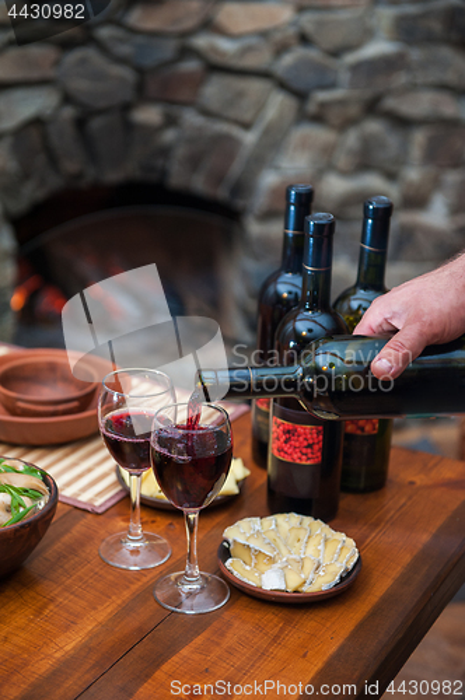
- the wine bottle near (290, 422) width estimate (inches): 2.8
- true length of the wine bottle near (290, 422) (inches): 11.8
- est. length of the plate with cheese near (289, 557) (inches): 5.3
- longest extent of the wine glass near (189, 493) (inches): 7.4
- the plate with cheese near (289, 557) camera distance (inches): 40.0
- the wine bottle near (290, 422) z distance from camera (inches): 41.5
